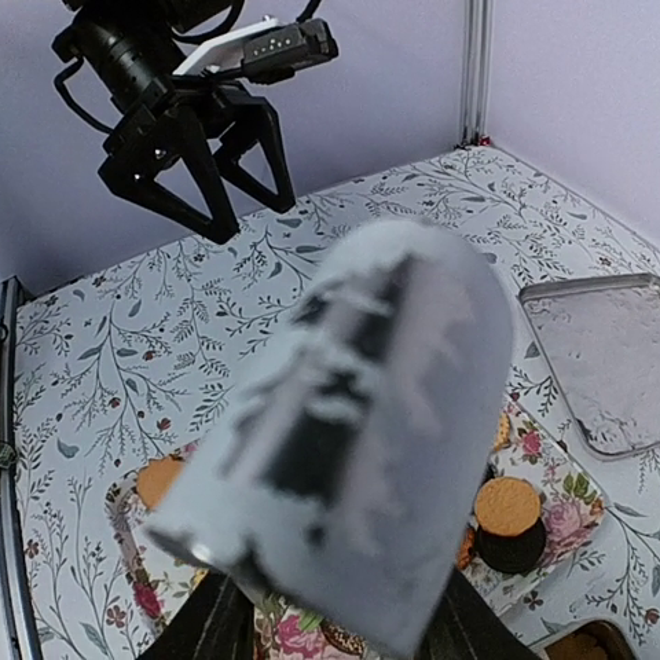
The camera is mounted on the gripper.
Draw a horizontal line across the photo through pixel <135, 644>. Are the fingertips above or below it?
above
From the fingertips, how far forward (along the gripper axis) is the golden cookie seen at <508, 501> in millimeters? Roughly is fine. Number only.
131
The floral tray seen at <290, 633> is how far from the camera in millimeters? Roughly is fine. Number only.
238
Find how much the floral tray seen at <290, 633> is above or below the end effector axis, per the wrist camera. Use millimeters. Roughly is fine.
down: 179
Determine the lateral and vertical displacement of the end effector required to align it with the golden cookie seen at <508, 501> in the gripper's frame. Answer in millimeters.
right: 114, then down: 124
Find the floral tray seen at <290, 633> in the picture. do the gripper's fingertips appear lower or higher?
higher
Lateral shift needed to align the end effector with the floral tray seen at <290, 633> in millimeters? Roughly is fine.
left: 21
